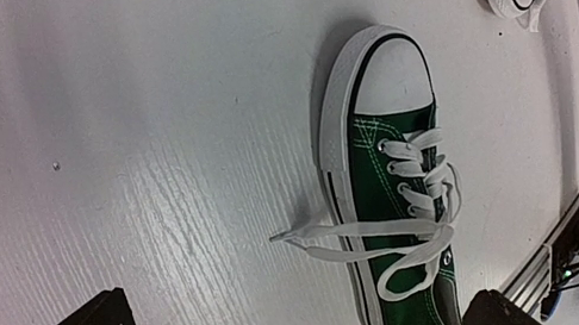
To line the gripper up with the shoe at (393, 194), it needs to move 5.9 centimeters right.
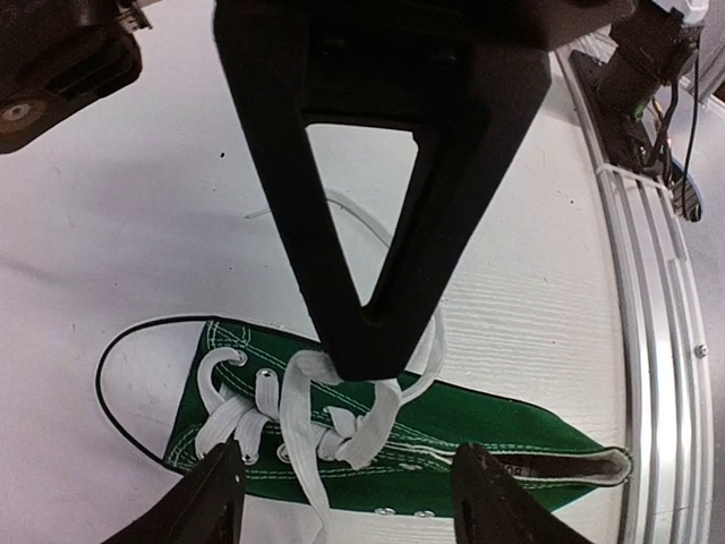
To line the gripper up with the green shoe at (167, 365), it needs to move 8.6 centimeters left.
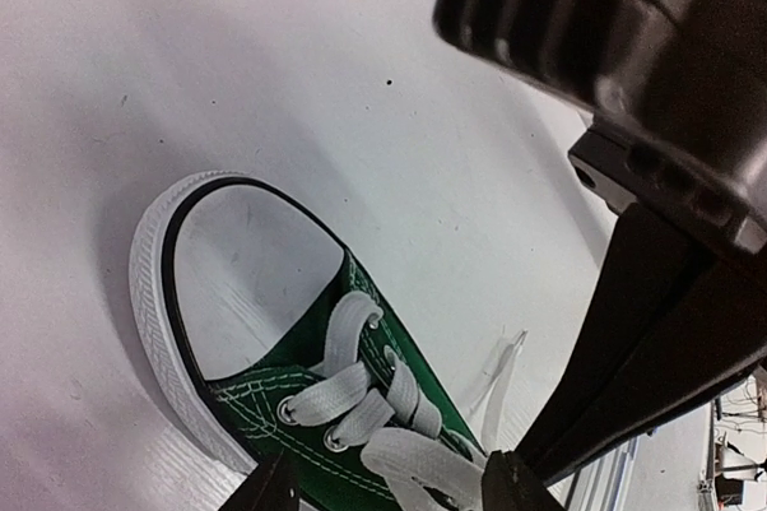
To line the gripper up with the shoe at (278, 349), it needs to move 3.5 centimeters left.
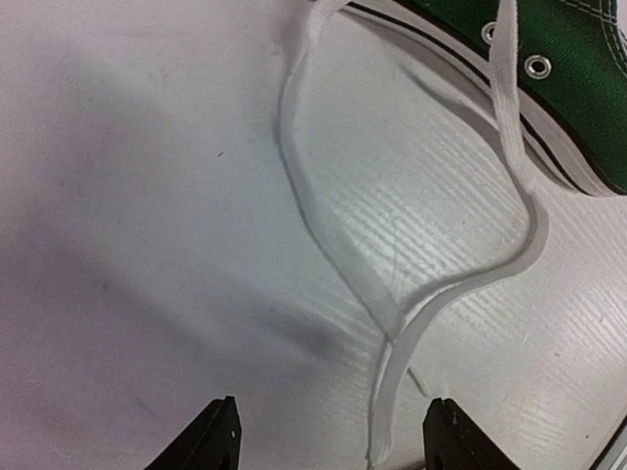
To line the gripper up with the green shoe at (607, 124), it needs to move 9.3 centimeters right.
